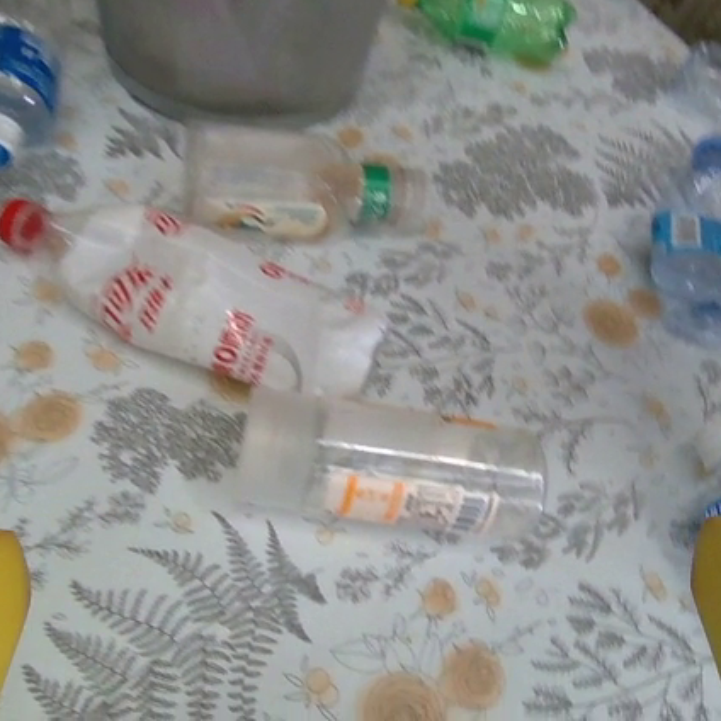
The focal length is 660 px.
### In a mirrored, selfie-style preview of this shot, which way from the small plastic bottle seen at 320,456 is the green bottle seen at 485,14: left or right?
left

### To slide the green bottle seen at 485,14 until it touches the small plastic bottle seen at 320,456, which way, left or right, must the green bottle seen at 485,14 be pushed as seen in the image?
left

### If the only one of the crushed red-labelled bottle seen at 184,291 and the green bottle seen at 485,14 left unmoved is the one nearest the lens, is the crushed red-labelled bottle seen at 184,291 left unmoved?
yes

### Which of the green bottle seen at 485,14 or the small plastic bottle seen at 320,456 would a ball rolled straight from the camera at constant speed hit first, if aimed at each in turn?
the small plastic bottle

